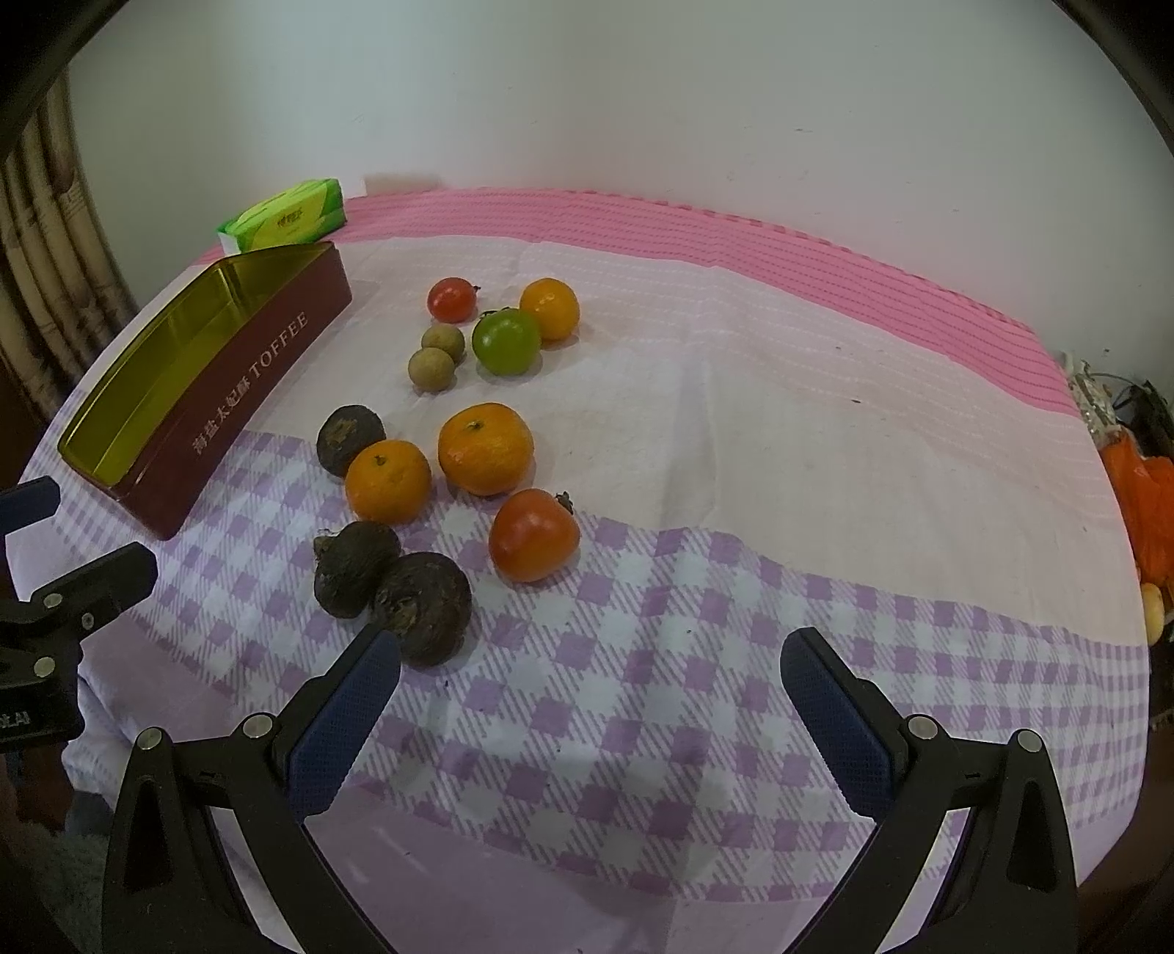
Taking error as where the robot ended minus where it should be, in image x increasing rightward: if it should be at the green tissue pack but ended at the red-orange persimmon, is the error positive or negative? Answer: positive
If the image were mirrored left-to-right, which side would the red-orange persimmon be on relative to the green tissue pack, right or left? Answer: left
